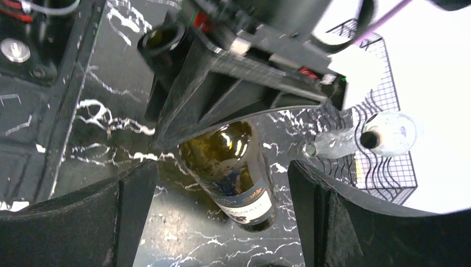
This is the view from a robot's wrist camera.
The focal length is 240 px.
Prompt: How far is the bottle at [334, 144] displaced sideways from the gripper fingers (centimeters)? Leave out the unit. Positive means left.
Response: -21.4

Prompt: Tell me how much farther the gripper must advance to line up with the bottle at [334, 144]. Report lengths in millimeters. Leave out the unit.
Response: 220

